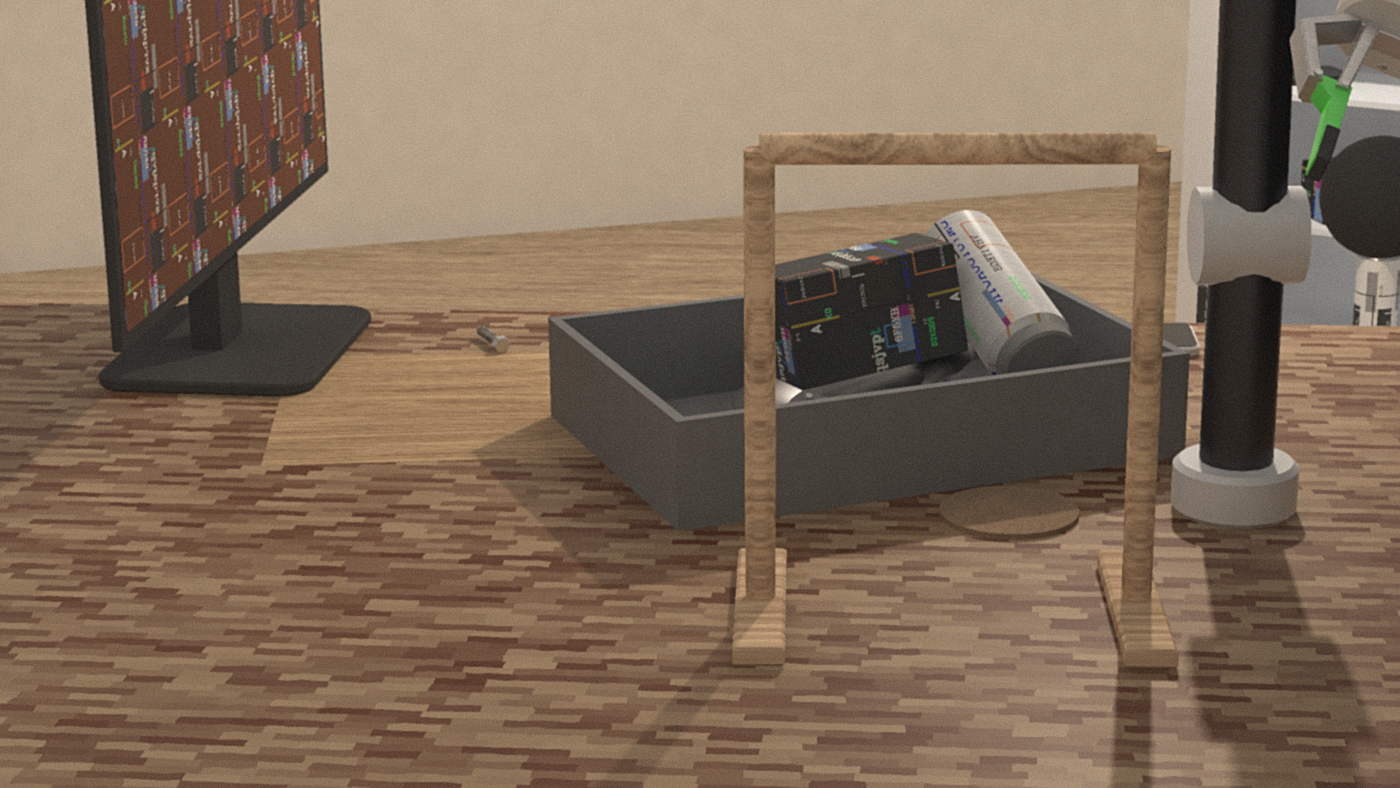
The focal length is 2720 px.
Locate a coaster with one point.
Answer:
[1009,512]

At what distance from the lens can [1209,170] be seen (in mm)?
3259

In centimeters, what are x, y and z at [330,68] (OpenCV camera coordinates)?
(-70.0, -61.7, 515.5)

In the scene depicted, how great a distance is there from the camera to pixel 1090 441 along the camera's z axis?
1870 mm

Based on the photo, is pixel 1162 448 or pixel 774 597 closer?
pixel 774 597

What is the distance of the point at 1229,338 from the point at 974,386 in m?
0.18

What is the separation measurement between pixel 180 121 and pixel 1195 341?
0.80 metres

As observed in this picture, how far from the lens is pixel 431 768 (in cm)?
143.9

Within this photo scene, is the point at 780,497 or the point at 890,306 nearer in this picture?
the point at 780,497

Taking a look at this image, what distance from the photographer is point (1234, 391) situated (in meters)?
1.75

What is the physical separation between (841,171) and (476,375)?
3.46 meters

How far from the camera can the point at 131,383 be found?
6.765ft

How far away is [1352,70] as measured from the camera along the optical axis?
1.44 meters

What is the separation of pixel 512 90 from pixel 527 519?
3.54 m

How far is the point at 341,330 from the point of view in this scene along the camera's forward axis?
2183mm

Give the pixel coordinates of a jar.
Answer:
(1003,300)

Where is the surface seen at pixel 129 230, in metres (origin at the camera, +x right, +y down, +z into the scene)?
(-0.394, -0.113, 1.880)

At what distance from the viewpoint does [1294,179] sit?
11.527 feet

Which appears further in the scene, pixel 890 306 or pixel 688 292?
pixel 688 292
